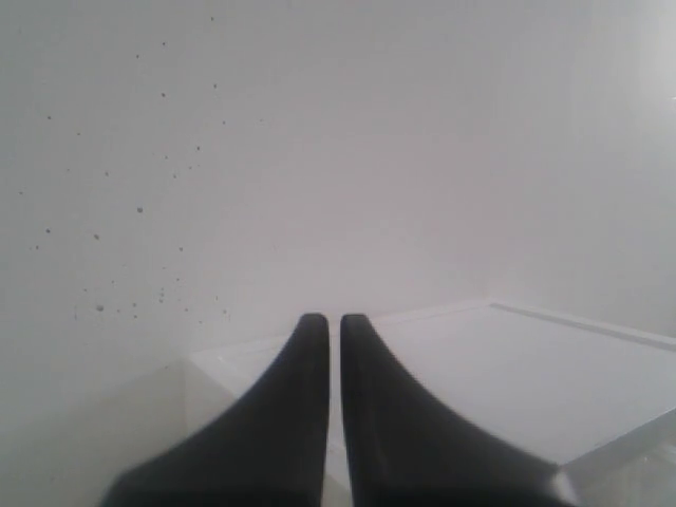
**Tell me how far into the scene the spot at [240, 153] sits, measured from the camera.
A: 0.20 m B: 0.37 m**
B: 0.37 m

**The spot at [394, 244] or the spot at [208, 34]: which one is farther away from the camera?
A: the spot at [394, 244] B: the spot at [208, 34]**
A: the spot at [394, 244]

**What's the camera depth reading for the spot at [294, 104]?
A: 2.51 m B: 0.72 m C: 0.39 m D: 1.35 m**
C: 0.39 m

